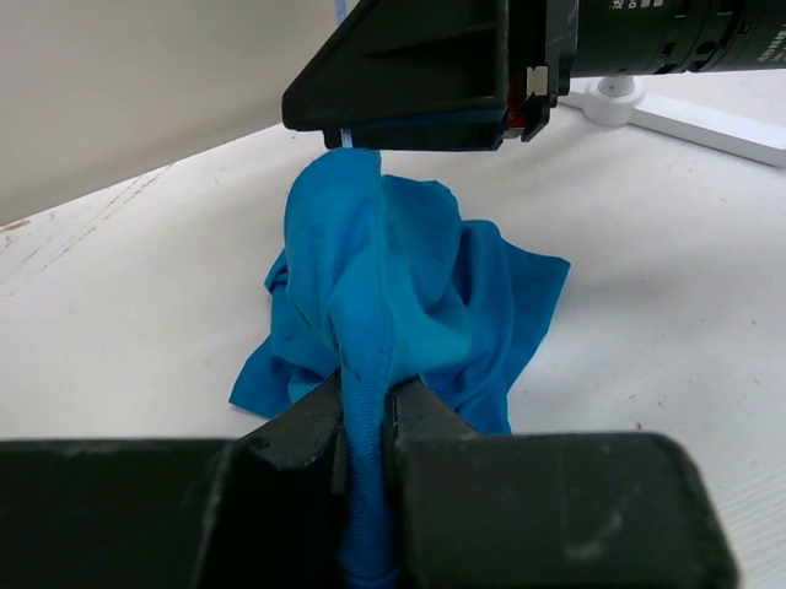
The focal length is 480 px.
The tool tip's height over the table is 21 cm.
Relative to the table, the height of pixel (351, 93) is 25 cm.
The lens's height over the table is 34 cm.
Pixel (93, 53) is 12 cm above the table.
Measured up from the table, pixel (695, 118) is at 2 cm.
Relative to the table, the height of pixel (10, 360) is 0 cm.
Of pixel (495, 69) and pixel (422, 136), pixel (422, 136) is lower.
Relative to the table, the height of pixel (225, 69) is 7 cm.
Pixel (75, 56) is 13 cm above the table.
